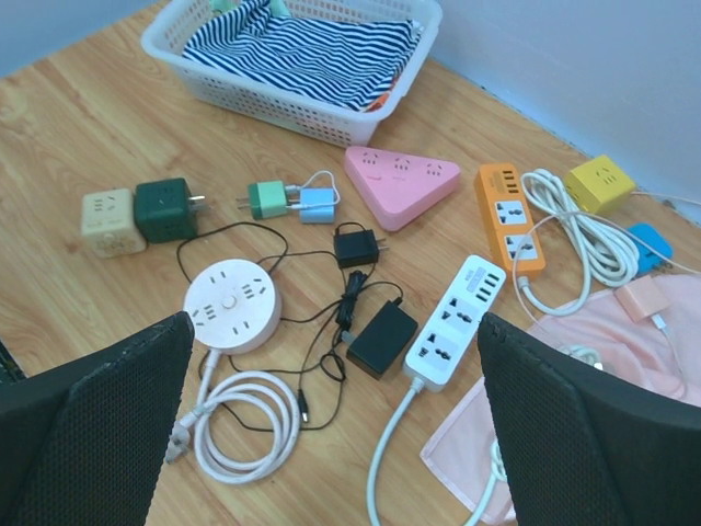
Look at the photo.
The arm's lateral step to align the jaws with the socket located at (440,345) is 96 millimeters right.
Along the gripper's pointing direction, the socket located at (440,345) lies ahead of the fingertips by 169 millimeters.
Counting only the direction the gripper points, the black adapter located at (376,347) is ahead of the jaw tips by 165 millimeters.
